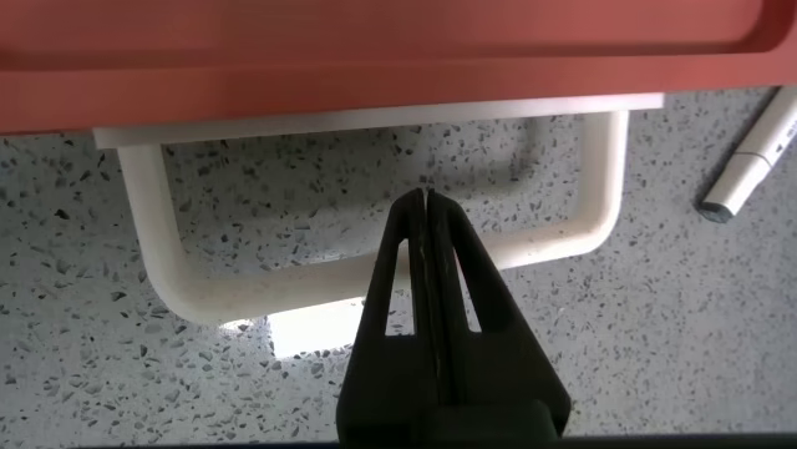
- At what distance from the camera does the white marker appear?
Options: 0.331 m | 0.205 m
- 0.205 m
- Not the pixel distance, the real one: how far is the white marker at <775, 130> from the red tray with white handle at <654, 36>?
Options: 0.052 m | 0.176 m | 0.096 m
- 0.176 m
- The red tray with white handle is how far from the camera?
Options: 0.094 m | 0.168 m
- 0.094 m
